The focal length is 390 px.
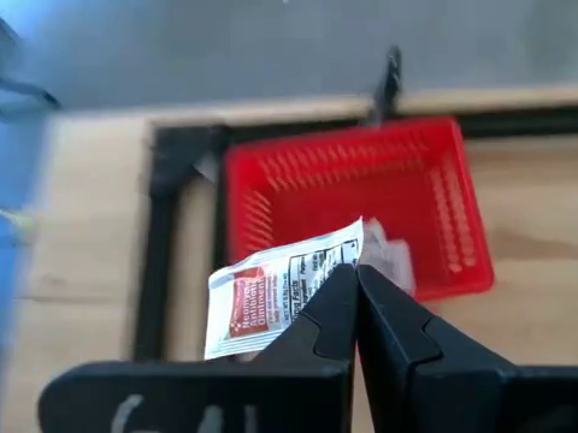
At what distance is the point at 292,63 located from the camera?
1351 mm

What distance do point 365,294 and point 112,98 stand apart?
1.591 meters

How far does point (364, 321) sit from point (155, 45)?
1.643 m

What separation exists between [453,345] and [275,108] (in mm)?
296

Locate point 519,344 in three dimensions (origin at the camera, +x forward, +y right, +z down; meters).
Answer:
(0.247, 0.155, 0.087)

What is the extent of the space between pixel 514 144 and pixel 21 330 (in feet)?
1.357

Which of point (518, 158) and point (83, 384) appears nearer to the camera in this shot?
point (83, 384)

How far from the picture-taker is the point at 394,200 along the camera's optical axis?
291 millimetres

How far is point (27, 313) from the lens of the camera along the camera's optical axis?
327 millimetres

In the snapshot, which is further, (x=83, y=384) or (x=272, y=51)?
(x=272, y=51)

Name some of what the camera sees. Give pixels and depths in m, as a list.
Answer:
- red tray (357, 191): 0.299 m

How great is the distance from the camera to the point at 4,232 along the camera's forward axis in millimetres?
1310

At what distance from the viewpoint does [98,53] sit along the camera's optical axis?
1546mm

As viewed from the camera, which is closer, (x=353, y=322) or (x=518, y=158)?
(x=353, y=322)

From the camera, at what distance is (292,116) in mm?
325

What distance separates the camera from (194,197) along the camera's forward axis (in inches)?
12.87

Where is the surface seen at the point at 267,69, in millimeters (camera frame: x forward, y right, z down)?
(1365, -69, -510)

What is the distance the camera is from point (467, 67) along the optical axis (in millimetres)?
1165
